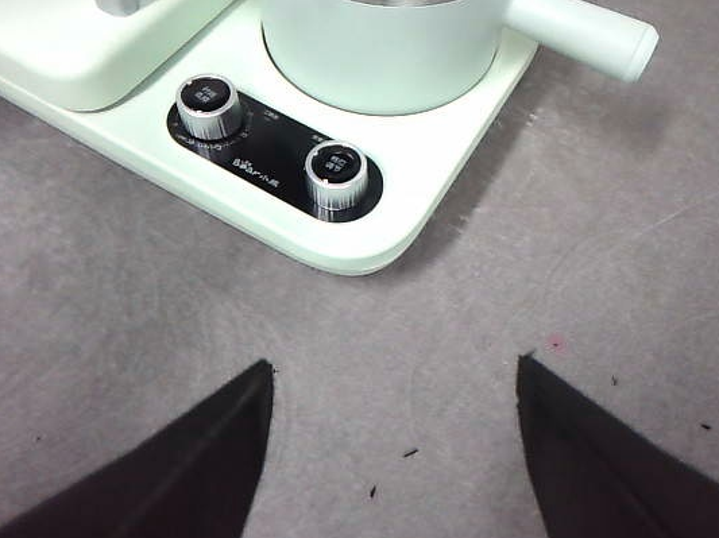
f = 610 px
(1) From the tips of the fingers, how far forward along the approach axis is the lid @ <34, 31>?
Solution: 24.9 cm
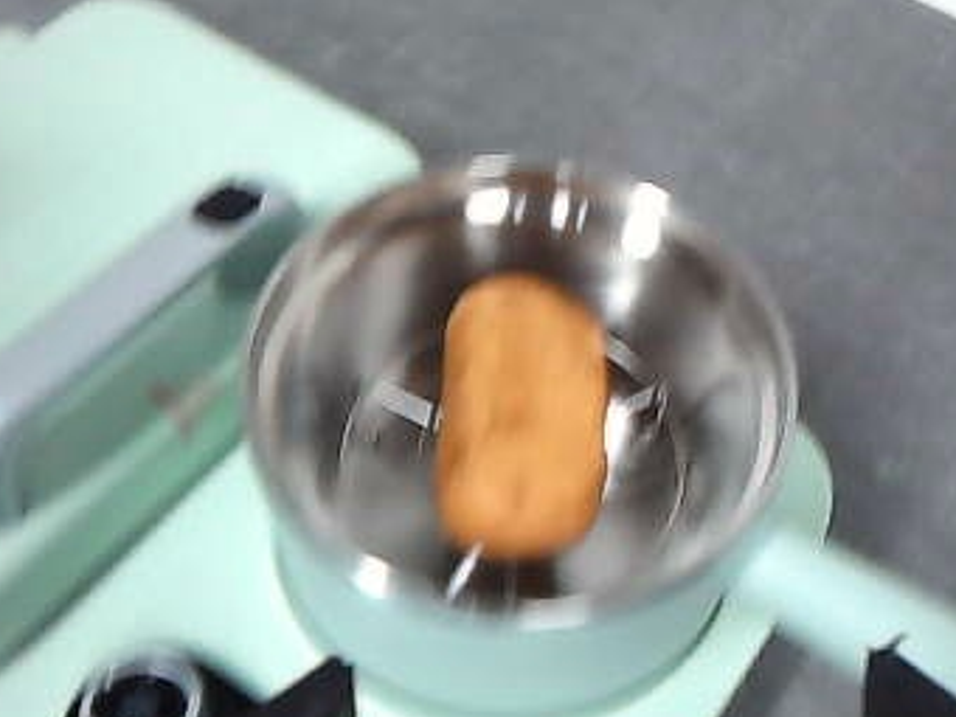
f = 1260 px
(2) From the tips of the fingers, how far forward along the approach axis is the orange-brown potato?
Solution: 23.1 cm
